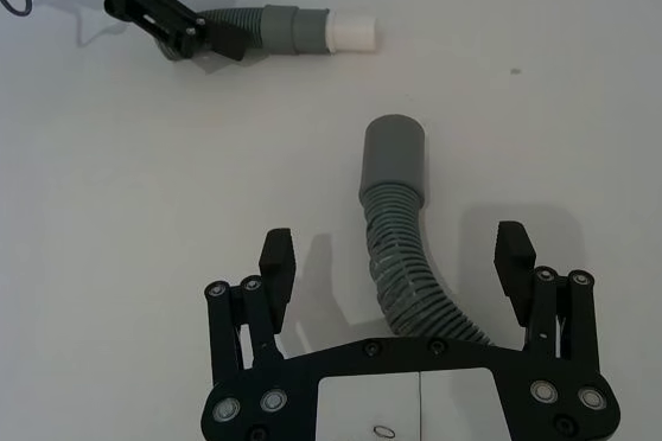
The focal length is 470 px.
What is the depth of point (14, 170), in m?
0.247
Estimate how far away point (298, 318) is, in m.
0.180
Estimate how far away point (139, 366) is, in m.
0.177
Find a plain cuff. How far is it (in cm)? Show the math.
Location: (393, 153)
Edge pixels: (364, 155), (424, 160)
Span in the image = sqrt((424 - 364)^2 + (160 - 155)^2) = 60 px
Physical span: about 2.4 cm
Distance = focal length * physical span / span in the image = 470 * 2.4 / 60 = 18.8 cm
